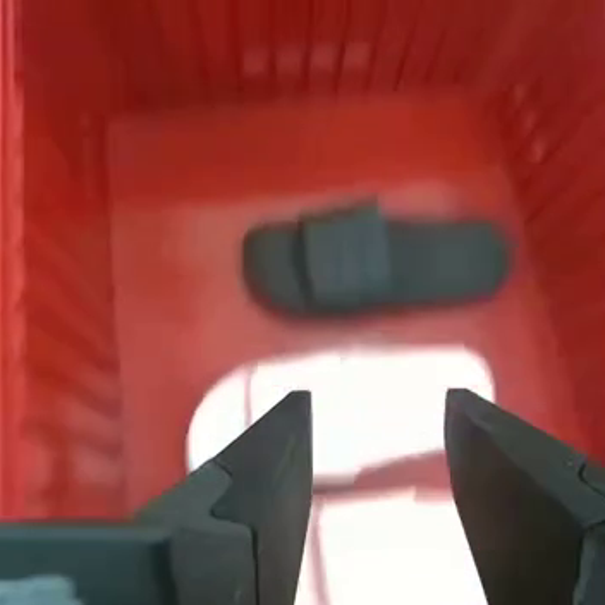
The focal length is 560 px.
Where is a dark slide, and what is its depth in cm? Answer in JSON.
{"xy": [344, 263], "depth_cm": 47.6}
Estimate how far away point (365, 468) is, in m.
0.458
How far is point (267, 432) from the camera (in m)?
0.084
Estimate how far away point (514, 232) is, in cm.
55.8
